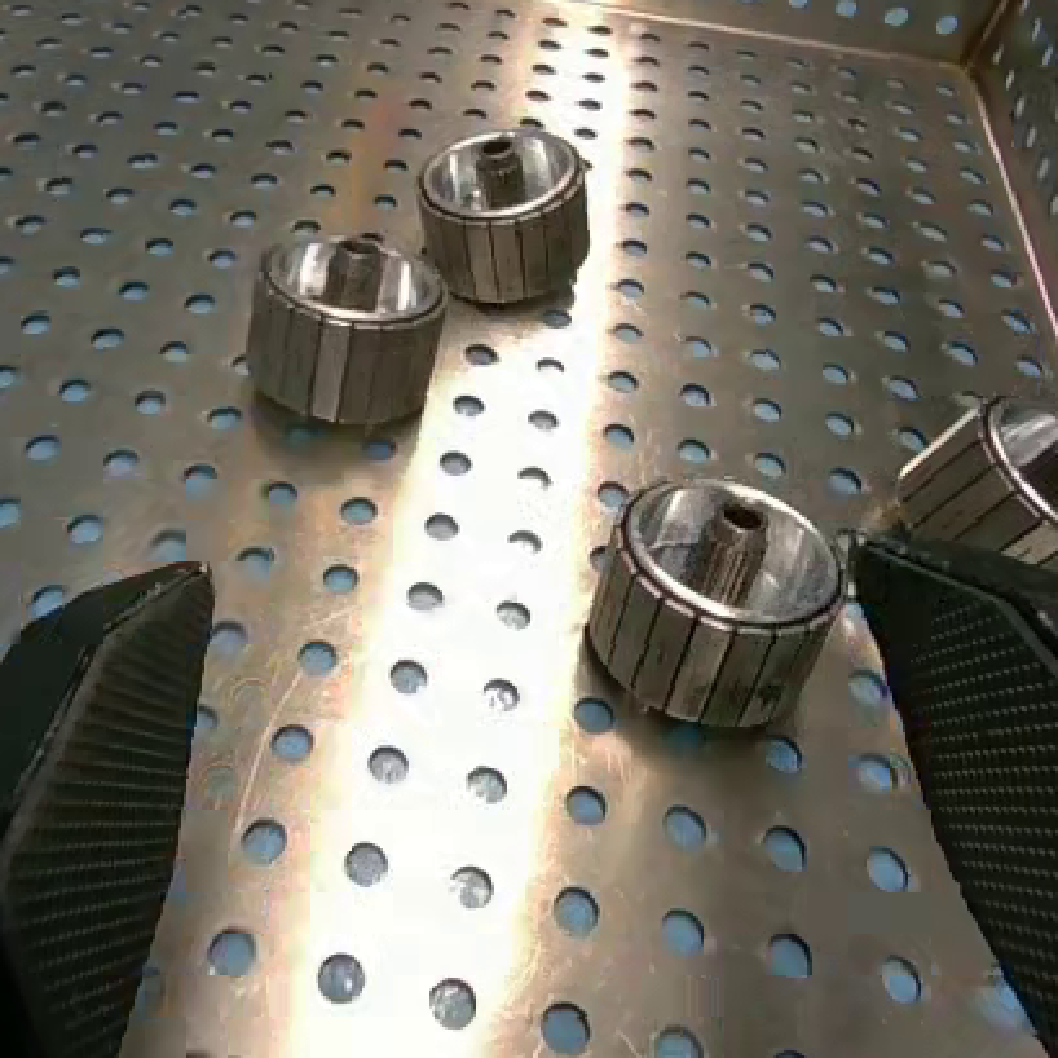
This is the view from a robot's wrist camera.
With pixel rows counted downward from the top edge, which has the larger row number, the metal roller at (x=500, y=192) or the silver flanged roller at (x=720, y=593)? the silver flanged roller
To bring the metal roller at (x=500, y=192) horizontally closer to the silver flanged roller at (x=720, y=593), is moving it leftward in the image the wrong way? yes
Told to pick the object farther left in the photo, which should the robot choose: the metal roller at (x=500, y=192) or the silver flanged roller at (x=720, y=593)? the metal roller
